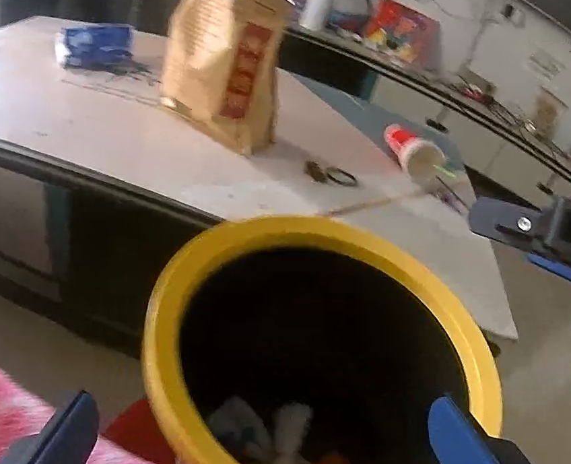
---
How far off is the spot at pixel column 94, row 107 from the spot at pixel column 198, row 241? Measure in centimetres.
~44.3 cm
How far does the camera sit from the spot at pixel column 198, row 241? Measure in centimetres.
~31.1 cm
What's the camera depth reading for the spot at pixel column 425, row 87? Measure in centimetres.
~163.7 cm
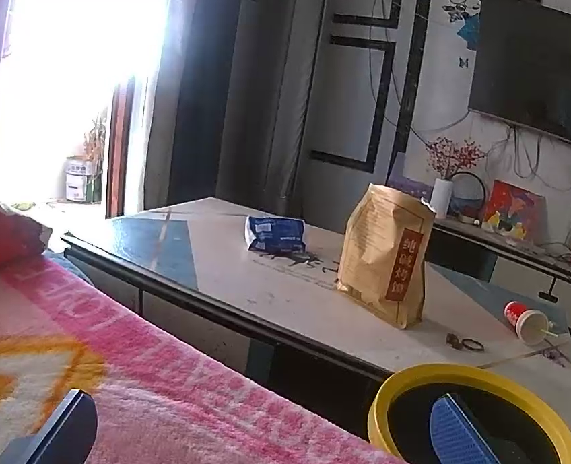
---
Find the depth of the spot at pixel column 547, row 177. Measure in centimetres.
~193.7 cm
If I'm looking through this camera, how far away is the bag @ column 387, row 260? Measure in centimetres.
~78.3 cm
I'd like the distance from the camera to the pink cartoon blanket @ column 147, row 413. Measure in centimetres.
~27.7 cm
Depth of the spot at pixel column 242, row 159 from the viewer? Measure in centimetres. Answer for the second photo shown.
~234.7 cm
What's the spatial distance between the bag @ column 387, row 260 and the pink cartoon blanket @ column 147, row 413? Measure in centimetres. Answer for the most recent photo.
~59.4 cm
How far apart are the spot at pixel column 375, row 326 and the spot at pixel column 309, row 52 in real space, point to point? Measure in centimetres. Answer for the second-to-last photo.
~151.3 cm
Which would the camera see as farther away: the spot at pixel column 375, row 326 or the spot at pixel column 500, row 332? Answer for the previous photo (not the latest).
The spot at pixel column 500, row 332
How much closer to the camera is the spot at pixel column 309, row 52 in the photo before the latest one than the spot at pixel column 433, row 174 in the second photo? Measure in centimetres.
59.8 cm
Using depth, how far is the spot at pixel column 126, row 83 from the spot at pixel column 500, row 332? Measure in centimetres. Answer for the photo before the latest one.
~75.1 cm
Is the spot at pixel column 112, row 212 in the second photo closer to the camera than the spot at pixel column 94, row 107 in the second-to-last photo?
No
